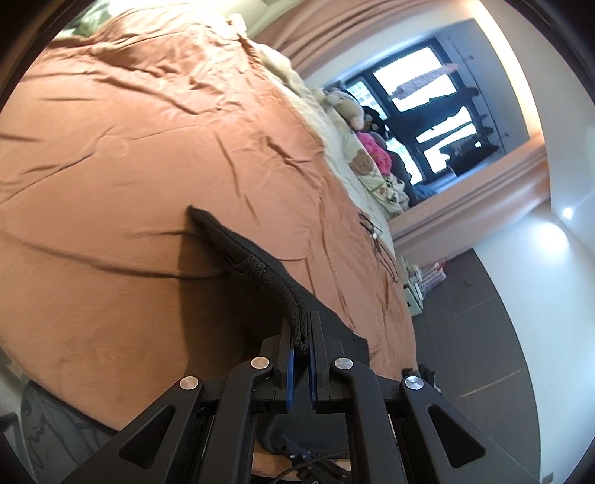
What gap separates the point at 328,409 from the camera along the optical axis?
6.4 cm

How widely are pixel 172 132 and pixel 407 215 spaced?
5.933ft

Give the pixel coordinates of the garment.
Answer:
(231,246)

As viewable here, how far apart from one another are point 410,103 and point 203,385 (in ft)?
8.433

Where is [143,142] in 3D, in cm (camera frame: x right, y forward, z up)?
(-25.1, 27.1, 18.4)

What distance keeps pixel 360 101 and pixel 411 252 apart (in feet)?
5.519

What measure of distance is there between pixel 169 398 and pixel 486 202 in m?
2.231

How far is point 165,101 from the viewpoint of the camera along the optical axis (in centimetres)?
34.8

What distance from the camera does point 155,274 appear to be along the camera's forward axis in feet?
0.734

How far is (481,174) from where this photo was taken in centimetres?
134.0

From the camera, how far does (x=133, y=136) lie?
0.841 feet

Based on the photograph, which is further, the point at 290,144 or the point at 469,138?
the point at 469,138

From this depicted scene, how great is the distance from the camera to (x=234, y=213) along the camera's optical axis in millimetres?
391

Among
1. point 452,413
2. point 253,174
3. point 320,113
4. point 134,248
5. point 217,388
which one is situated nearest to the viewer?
point 452,413

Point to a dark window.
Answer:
(408, 69)

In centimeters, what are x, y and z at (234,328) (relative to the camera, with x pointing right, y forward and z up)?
(-8.4, 28.0, -9.3)

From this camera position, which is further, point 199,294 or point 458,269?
point 458,269

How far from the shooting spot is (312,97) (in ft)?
3.664

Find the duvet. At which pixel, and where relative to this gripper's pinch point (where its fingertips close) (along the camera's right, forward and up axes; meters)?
(149,149), offset (-0.239, 0.148, 0.207)

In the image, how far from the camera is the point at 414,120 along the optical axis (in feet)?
5.552

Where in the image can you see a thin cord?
[376, 238]
